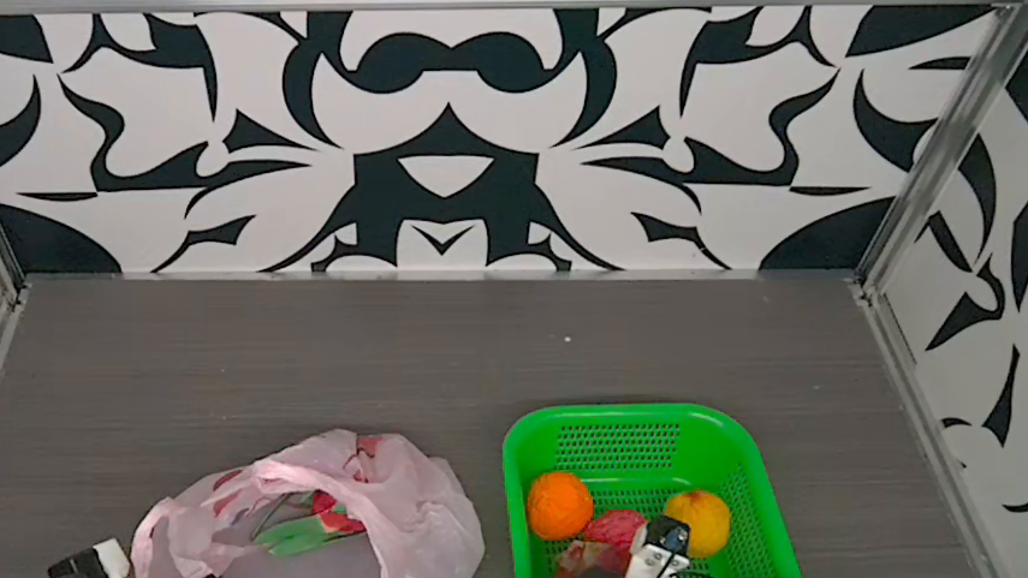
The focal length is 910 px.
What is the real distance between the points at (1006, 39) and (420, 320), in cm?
74.1
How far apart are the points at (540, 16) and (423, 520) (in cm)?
56.8
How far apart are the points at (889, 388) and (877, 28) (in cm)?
43.2
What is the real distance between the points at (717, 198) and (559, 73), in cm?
29.8
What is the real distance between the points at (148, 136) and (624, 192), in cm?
61.1
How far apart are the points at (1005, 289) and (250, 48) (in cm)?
89.4
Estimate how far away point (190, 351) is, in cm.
123.3
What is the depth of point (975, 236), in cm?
107.5
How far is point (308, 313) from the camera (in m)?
1.280
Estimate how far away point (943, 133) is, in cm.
110.0
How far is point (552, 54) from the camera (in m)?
1.044
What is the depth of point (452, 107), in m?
1.100
